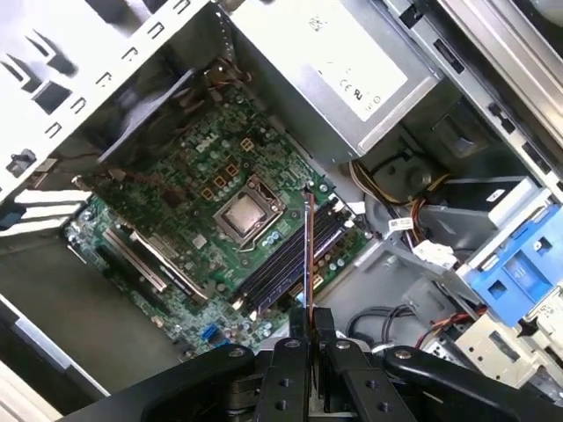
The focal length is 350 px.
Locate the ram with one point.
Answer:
(308,255)

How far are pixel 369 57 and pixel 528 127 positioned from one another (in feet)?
0.378

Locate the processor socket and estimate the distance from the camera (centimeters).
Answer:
(244,214), 37.5 centimeters

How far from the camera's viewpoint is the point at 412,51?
0.235 m

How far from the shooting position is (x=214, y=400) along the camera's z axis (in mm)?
97

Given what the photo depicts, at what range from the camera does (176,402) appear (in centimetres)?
8.6

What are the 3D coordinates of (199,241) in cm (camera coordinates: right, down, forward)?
(-9.0, 2.9, 37.9)

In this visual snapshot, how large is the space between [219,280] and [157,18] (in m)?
0.260

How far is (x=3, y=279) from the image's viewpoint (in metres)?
0.270

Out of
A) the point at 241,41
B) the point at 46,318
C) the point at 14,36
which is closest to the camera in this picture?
the point at 241,41

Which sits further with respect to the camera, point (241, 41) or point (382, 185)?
point (382, 185)

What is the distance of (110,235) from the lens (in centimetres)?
36.3

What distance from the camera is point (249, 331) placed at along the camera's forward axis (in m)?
0.389

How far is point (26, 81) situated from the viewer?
13.58 inches

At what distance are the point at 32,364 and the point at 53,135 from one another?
5.85 inches

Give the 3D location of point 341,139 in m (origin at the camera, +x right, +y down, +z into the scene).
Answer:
(0.041, -0.052, 0.240)

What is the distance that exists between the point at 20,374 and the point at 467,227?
345mm

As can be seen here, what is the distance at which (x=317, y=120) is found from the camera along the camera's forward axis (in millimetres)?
252

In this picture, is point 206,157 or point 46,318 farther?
point 206,157
